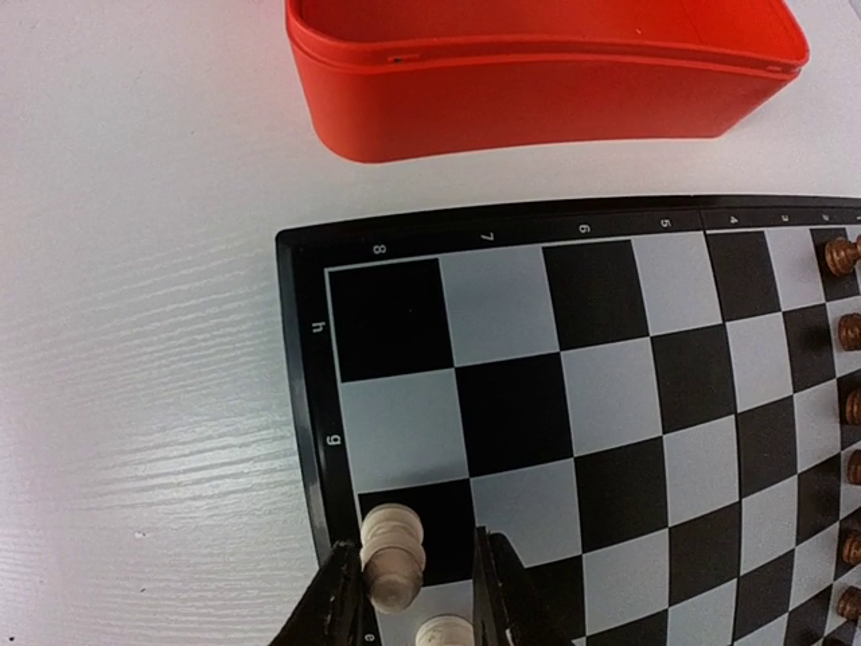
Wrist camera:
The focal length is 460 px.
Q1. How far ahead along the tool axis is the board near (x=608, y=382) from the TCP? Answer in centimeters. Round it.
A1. 5

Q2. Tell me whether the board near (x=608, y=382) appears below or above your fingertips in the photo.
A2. above

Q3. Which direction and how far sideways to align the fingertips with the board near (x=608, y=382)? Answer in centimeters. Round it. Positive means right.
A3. 6

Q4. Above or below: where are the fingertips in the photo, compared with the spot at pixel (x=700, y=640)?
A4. above

